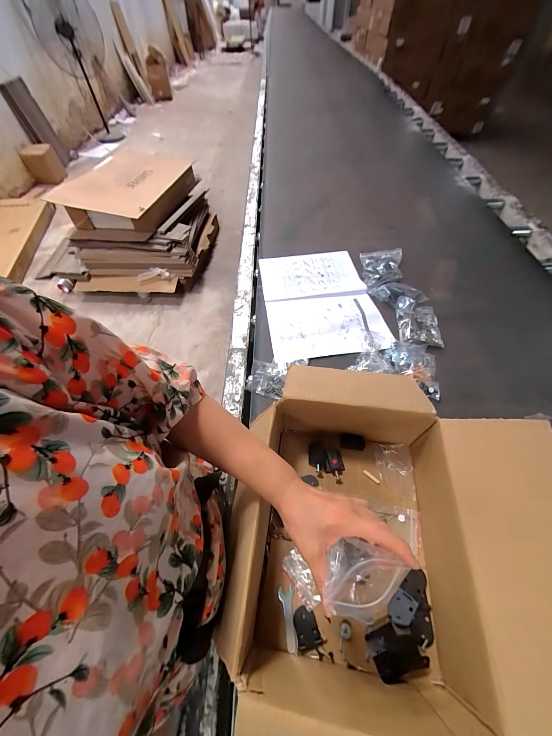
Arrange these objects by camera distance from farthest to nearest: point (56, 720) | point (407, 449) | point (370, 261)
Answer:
point (370, 261) → point (407, 449) → point (56, 720)

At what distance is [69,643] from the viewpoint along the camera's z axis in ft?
0.481

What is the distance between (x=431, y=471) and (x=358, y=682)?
27.3 centimetres

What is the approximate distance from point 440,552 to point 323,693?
0.748ft

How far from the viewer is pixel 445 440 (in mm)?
391

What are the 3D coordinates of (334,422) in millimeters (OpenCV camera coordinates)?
(103, 96, 466)

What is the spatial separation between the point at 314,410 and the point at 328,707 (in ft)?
1.020

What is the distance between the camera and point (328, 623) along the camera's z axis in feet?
1.170

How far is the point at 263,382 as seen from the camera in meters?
0.581

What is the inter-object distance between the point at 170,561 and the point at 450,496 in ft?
1.257

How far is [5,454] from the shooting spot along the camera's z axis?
0.464 ft

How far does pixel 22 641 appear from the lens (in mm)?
133

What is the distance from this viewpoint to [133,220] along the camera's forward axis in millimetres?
1957

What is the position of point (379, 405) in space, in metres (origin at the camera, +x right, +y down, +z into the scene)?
(0.159, 0.058, 0.408)

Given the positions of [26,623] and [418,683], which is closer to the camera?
[26,623]

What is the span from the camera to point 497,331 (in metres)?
0.706

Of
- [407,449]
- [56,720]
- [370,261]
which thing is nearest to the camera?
[56,720]

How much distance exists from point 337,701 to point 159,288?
2.239 metres

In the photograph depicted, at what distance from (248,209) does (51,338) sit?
44.12 inches

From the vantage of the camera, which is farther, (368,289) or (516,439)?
(368,289)

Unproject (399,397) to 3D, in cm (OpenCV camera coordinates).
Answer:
(19.8, 4.8, 42.7)

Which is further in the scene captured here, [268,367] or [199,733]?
[268,367]

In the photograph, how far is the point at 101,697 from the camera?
0.151m
